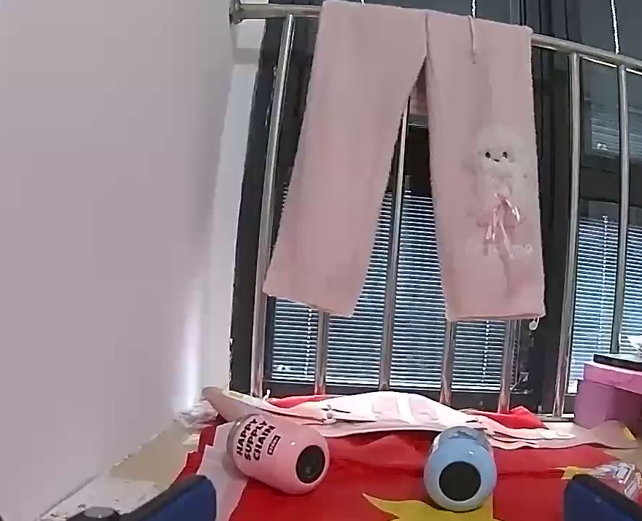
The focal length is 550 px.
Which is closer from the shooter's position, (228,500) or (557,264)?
(228,500)

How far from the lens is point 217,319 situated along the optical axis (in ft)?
3.978

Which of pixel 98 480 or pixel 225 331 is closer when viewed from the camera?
pixel 98 480

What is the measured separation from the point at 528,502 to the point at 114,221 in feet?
2.029

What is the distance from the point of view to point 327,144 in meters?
1.056

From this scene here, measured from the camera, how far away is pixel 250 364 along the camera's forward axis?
44.79 inches

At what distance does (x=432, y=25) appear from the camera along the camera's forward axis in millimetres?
1112

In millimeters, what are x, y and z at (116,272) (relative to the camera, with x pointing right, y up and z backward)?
(-268, -9, -676)

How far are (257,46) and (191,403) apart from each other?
2.776 feet

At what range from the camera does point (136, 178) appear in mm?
729

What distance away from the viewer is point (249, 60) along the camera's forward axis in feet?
4.155

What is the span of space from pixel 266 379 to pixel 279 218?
1.155ft

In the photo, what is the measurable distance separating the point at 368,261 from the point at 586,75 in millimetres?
786

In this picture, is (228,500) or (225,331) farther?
(225,331)

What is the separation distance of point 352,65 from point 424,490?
83.9 centimetres

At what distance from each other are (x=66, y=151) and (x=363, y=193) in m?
0.640

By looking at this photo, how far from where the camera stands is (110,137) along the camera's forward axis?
62.0 cm

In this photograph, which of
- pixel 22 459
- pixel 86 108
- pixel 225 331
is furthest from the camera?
pixel 225 331

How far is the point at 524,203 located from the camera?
102.8cm

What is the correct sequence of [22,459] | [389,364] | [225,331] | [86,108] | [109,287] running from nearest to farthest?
[22,459] < [86,108] < [109,287] < [389,364] < [225,331]

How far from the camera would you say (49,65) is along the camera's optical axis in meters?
0.444

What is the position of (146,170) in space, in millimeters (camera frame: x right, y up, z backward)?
(-257, 138, -766)

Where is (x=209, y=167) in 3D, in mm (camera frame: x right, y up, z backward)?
(-244, 205, -1162)
